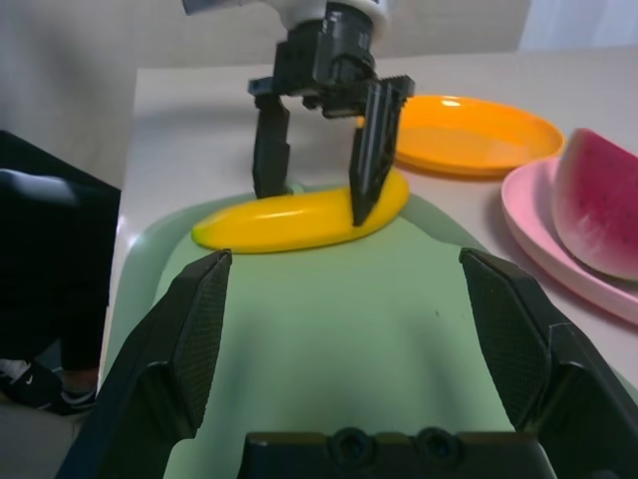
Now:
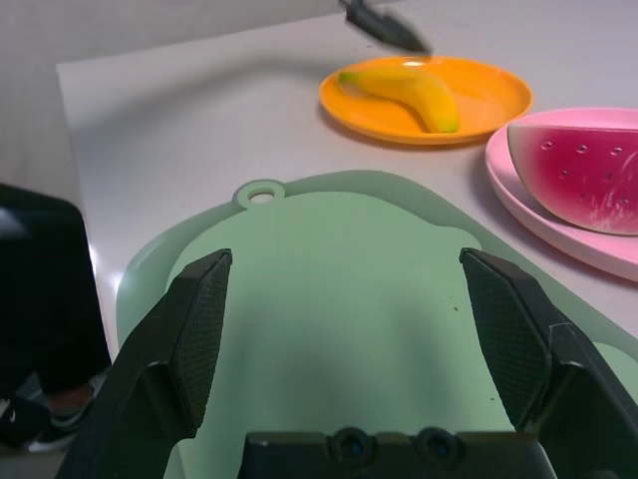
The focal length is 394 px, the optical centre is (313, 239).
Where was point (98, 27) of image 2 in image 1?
[179, 45]
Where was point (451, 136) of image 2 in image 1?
[472, 166]
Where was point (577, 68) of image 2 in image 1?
[621, 126]
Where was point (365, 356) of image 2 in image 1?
[338, 339]
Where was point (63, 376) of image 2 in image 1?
[81, 353]
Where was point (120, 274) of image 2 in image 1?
[135, 237]
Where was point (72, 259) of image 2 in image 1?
[109, 237]
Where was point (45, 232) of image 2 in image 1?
[92, 206]
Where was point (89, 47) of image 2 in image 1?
[168, 61]
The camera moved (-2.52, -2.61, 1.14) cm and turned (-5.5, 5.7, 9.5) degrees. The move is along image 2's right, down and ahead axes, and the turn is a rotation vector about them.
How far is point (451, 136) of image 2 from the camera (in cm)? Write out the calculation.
Same point in image 1: (472, 166)
Lens distortion: small
Corrected for the turn = (472, 166) rotated by (5.5, -5.7, -9.5) degrees = (415, 107)
Parallax in x = 415 - 451 = -36 px
Pixels from centre = 415 - 313 = 102 px
Depth = (focal length * move right - pixels from centre * move ahead) / parallax = (394 * (-2.52) - 102 * 1.14) / (-36) = (-992.88 - 116.28) / (-36) = -1109.16 / (-36) = 30.8 cm
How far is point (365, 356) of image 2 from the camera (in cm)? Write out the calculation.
Same point in image 1: (338, 339)
Lens distortion: small
Corrected for the turn = (338, 339) rotated by (5.5, -5.7, -9.5) degrees = (312, 297)
Parallax in y = 297 - 356 = -59 px
Pixels from centre = 297 - 239 = 58 px
Depth = (focal length * move down - pixels from centre * move ahead) / parallax = (394 * (-2.61) - 58 * 1.14) / (-59) = (-1028.34 - 66.12) / (-59) = -1094.46 / (-59) = 18.6 cm
